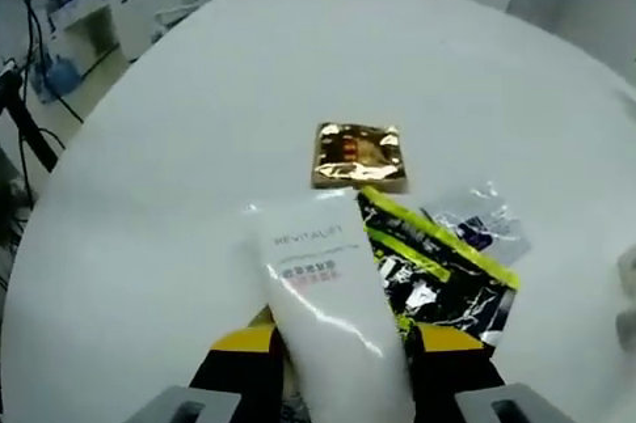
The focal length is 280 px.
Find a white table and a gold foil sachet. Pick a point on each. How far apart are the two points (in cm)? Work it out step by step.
White table: at (154, 214), depth ≈ 16.0 cm
Gold foil sachet: at (358, 153), depth ≈ 19.8 cm
Gap in the image plane ≈ 14.8 cm
Depth gap = 19.8 − 16.0 = 3.8 cm
Distance = √(gap in the image plane² + depth gap²) = √(14.8² + 3.8²) = 15.3 cm
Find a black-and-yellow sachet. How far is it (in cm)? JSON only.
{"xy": [442, 279], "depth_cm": 14.4}
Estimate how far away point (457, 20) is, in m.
0.466
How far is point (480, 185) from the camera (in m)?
0.190
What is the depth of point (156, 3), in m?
1.332
